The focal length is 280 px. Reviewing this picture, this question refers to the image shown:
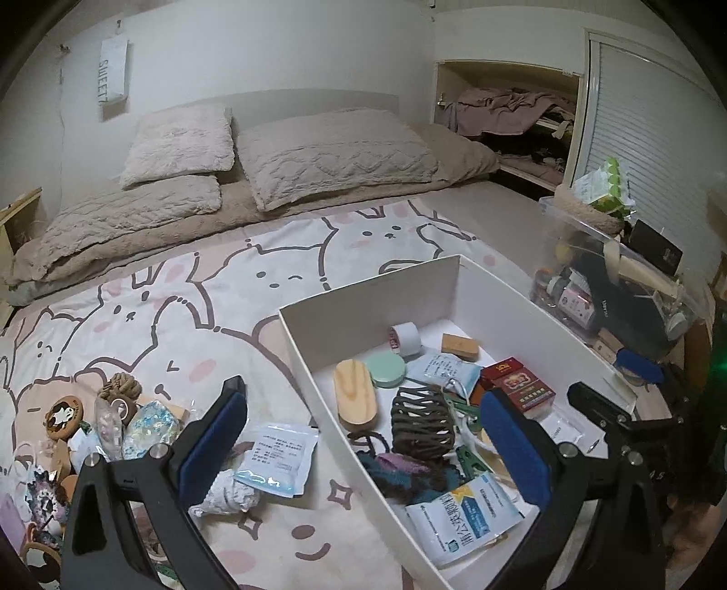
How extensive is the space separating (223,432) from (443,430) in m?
0.211

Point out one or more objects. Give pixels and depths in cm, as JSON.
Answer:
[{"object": "flat packet", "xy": [277, 459], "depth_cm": 23.5}]

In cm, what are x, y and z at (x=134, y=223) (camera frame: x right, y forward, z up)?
(-60.6, 53.5, 23.6)

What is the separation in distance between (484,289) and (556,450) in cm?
31.2

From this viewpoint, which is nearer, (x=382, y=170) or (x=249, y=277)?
(x=249, y=277)

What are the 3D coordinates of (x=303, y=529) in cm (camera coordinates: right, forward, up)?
(-5.3, 19.6, -20.3)

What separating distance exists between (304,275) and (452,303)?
0.893 ft

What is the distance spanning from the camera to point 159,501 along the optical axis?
4.4 centimetres

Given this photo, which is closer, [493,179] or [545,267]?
[545,267]

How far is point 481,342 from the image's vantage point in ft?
1.247

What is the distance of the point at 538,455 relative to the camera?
6.3 cm

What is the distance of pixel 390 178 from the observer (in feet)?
2.744

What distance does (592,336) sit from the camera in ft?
1.254

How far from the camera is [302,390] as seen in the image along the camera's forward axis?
0.295 metres

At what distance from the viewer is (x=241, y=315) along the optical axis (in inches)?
16.61

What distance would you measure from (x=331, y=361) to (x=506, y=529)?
0.933 feet

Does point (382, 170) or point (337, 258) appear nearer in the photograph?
point (337, 258)

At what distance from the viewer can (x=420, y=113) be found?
1173 millimetres
